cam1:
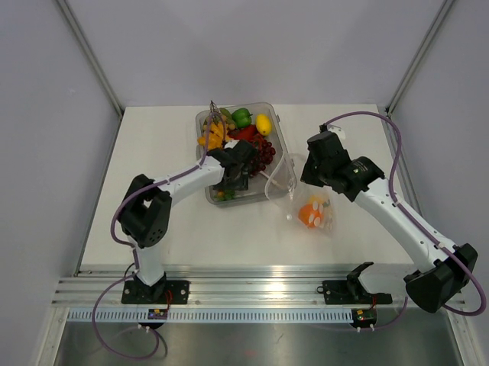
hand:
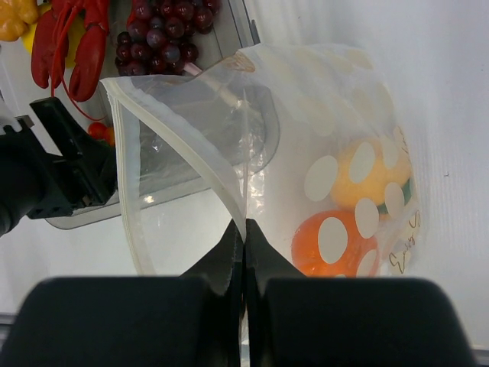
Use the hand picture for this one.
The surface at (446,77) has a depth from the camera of 12 in.
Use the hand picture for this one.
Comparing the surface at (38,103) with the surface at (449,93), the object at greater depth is the surface at (449,93).
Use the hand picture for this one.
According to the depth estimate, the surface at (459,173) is 12 in from the camera.
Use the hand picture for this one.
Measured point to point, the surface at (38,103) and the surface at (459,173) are 15 in apart.
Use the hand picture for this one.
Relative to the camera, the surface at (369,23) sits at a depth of 12 in.
